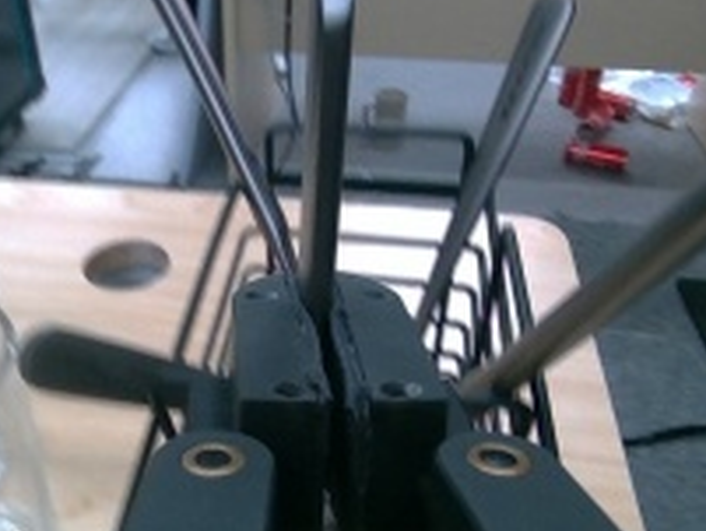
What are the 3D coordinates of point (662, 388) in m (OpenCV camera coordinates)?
(0.511, 0.208, 1.357)

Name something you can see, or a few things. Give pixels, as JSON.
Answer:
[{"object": "thin flat metal handle", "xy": [324, 117]}]

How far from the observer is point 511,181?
190.4 centimetres

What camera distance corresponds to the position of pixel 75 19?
2728 millimetres

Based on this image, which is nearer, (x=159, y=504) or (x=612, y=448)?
(x=159, y=504)

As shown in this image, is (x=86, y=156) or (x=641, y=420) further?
(x=86, y=156)

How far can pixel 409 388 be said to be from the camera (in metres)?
0.08

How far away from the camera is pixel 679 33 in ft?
5.11

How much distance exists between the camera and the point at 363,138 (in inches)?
79.62

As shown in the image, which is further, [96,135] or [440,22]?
[96,135]

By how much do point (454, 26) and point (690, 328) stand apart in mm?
722

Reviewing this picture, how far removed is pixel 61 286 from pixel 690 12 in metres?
1.45

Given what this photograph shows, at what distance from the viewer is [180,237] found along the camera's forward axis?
450 mm

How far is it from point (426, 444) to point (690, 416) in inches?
53.39

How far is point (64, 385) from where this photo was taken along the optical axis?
0.14 metres

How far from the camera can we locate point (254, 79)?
174.8 centimetres

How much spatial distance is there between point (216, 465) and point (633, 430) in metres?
1.31

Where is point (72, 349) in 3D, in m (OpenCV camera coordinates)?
(-0.053, 0.016, 0.139)
